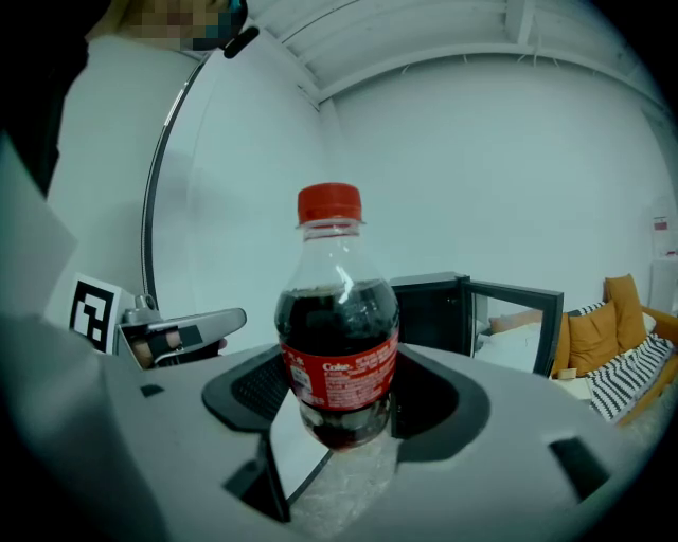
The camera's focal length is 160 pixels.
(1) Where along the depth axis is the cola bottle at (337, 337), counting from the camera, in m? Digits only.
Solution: 0.071
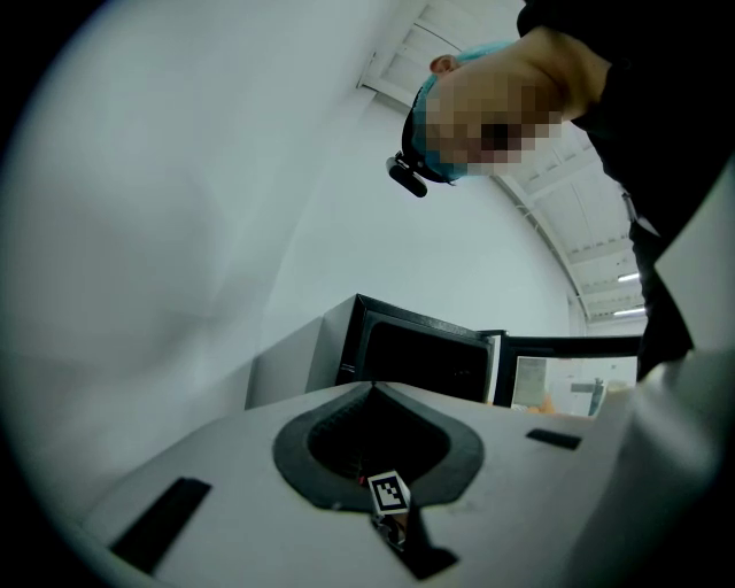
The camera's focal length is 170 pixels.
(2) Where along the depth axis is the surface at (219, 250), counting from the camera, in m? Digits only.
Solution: 0.389
